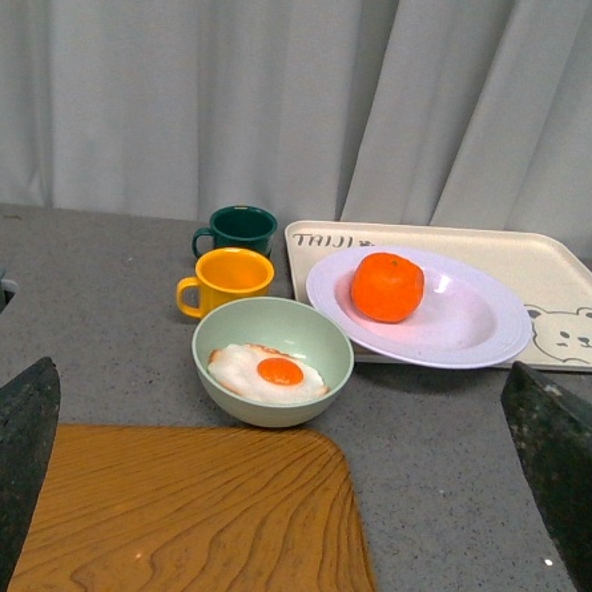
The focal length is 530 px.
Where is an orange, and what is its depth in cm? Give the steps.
Position in the image: (386, 289)
Endpoints: (354, 275), (421, 300)
Apparent span = sqrt((421 - 354)^2 + (300 - 275)^2) = 72 px
Actual span: about 7.2 cm
Depth = focal length * actual span / apparent span = 530 * 7.2 / 72 = 53.0 cm
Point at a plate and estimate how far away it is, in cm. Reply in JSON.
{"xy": [470, 322], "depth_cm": 57.2}
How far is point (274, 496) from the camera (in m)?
0.372
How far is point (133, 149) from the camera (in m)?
0.692
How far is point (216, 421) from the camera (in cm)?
44.0
